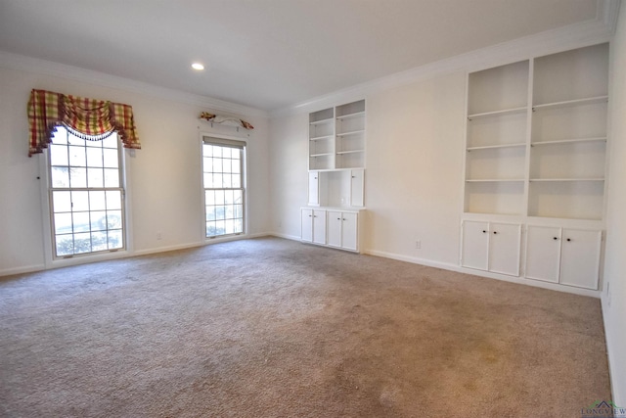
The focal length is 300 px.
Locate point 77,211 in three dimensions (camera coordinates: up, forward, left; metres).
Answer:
(-0.04, 4.47, 3.52)

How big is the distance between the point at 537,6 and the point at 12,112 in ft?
20.3

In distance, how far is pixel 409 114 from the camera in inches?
178

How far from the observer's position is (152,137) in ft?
16.9

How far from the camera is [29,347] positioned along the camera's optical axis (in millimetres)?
2184

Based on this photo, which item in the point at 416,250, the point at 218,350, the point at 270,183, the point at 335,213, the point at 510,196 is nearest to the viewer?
the point at 218,350

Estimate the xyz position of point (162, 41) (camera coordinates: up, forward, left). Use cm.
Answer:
(194, 347, 174)

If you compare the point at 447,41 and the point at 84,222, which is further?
the point at 84,222

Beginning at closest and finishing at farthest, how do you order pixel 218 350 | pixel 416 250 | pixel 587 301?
pixel 218 350, pixel 587 301, pixel 416 250

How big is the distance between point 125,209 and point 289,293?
3361 mm

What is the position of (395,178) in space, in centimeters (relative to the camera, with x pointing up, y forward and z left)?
(48, 475, -131)

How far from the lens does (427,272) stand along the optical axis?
13.2 feet

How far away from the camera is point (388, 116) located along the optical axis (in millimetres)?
4770

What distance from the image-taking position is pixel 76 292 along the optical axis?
330cm

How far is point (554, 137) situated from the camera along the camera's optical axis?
11.5 feet

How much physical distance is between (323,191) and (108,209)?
371cm

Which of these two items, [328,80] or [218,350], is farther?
[328,80]

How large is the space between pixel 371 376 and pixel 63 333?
2421 millimetres

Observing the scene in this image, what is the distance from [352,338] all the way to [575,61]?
12.9 ft

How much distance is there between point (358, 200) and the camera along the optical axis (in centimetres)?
534

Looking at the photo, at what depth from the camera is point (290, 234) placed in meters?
6.65

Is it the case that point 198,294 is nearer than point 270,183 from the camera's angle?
Yes

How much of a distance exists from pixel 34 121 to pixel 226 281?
3.36 m
